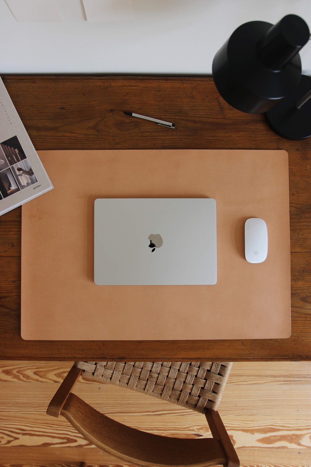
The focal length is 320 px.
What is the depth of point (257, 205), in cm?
81.3
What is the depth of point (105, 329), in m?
0.804
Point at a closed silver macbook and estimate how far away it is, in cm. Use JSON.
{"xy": [155, 242], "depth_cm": 79.9}
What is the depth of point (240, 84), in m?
0.527
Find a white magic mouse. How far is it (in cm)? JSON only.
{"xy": [256, 240], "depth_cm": 79.5}
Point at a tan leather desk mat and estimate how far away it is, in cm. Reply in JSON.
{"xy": [155, 306], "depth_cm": 80.4}
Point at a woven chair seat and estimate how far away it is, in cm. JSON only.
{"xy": [165, 380], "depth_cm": 102.0}
